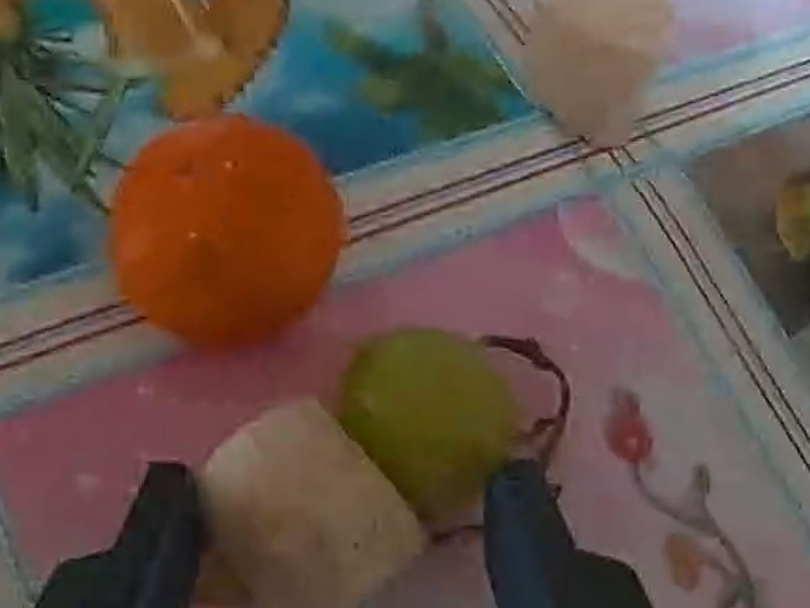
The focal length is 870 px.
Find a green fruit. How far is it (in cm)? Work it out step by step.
Position in the image: (424, 400)
Endpoints: (373, 460), (489, 360)
Span in pixels = √((489 - 373)² + (460 - 360)²) = 153 px
Actual span ≈ 2.3 cm
Distance from the camera = focal length · actual span / span in pixels = 870 · 2.3 / 153 = 13.1 cm
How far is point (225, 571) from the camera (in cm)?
11.8
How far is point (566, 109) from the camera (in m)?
0.171
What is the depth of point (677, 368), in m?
0.150
